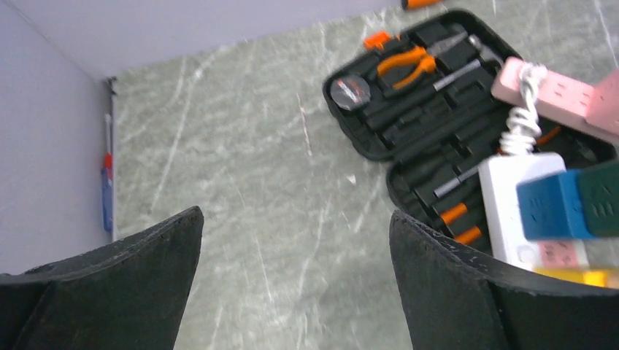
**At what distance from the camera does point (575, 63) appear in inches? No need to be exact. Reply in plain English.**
Seen from the camera, point (575, 63) lies at a depth of 17 inches.

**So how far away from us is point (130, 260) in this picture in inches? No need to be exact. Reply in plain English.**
The distance between the lens and point (130, 260) is 3 inches.

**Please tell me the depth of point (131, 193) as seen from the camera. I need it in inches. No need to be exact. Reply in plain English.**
The camera depth at point (131, 193) is 17 inches.

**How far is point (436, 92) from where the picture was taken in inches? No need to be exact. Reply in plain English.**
Point (436, 92) sits 17 inches from the camera.

